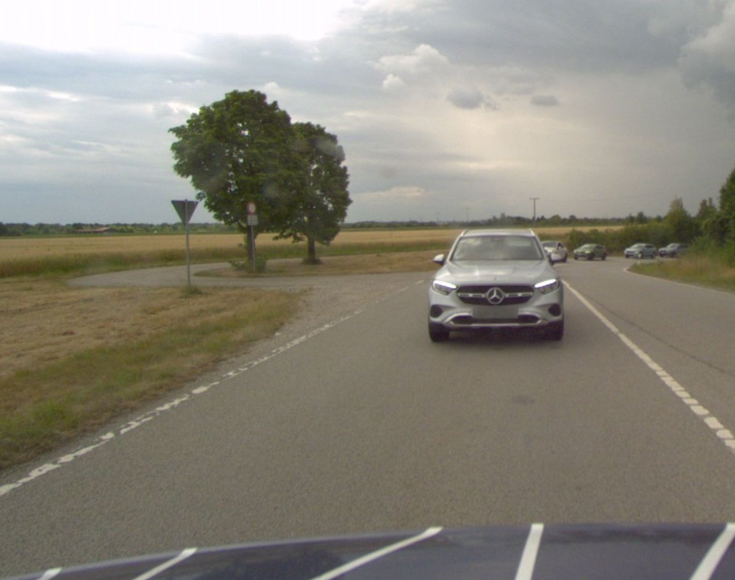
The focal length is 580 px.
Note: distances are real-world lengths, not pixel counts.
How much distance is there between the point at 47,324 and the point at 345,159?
79.7ft

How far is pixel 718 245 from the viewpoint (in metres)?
33.3

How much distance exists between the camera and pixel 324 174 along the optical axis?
110ft

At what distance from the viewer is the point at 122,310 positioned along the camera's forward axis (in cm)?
1661

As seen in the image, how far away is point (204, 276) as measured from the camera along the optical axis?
29.2m

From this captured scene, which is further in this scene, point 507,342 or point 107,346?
point 107,346

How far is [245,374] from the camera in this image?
7853mm

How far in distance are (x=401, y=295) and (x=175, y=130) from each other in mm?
16349

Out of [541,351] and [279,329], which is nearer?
[541,351]

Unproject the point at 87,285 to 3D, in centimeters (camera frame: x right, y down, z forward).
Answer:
(-1002, -34, 2640)

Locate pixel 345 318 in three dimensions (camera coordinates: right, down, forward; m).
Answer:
(-0.29, 0.56, 12.72)

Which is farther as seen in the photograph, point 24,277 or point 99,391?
point 24,277

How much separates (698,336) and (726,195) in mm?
32909

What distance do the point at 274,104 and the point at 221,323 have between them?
62.0 ft

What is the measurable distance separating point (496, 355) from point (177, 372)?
12.8ft

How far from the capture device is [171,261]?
4126 cm

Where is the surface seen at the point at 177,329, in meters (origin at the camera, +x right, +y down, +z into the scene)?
(-3.26, 0.67, 12.42)

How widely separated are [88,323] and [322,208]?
20147 millimetres

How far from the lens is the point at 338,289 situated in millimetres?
19764

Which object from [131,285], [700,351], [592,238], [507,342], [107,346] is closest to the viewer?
[700,351]

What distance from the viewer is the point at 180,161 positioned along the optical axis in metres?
27.4

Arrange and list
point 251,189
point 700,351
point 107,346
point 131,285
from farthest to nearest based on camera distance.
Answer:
point 251,189, point 131,285, point 107,346, point 700,351

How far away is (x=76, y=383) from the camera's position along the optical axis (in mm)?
8475
